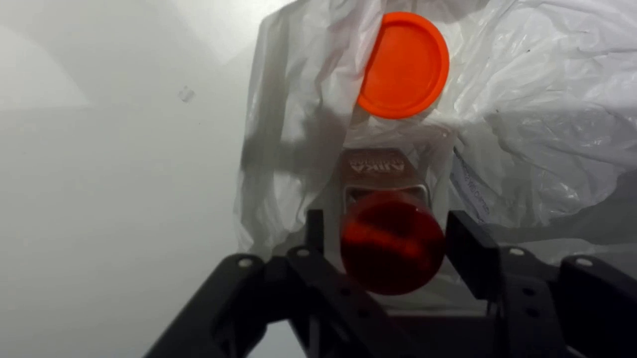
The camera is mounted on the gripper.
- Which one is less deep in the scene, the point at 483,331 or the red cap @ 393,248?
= point at 483,331
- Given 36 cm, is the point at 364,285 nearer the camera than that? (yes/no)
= Yes
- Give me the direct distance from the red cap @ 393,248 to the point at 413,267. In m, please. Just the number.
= 0.012
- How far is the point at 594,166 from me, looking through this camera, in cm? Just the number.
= 23.6
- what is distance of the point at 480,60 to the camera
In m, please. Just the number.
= 0.222
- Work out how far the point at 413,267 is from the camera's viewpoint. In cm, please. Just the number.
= 15.0
